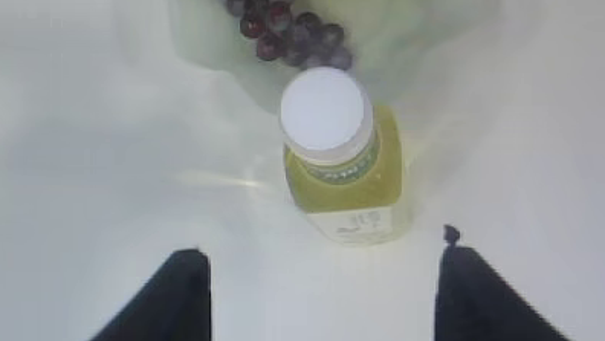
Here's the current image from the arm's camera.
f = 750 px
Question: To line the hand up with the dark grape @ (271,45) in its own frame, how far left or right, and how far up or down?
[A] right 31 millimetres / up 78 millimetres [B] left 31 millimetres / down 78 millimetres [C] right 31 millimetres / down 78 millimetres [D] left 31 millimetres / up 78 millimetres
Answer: [B]

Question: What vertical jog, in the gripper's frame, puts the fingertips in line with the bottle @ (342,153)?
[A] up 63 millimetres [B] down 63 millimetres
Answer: [B]

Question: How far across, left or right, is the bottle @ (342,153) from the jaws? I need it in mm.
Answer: right 11 millimetres

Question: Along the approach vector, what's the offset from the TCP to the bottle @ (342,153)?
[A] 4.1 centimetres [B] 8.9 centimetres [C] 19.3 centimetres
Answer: [C]

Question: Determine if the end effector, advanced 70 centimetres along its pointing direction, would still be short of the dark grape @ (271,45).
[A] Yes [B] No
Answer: [B]

